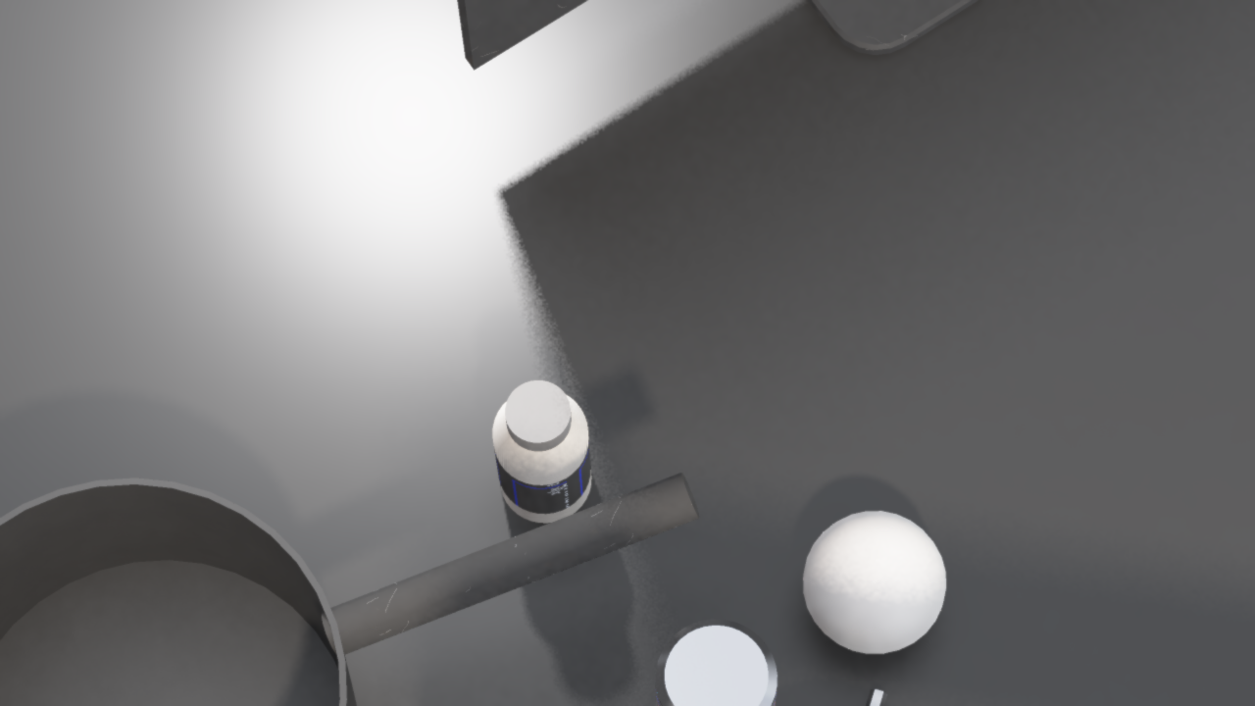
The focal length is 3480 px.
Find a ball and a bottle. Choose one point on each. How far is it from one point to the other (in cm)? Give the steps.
Ball: pixel (874, 582), depth ≈ 159.3 cm
Bottle: pixel (542, 452), depth ≈ 159.5 cm
Gap in the image plane ≈ 16.3 cm
Depth gap = 159.5 - 159.3 = 0.2 cm
Total distance = √(gap in the image plane² + depth gap²) = √(16.3² + 0.2²) = 16.3 cm
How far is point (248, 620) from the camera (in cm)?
165.5
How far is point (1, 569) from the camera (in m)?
1.596
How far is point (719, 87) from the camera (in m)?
1.749
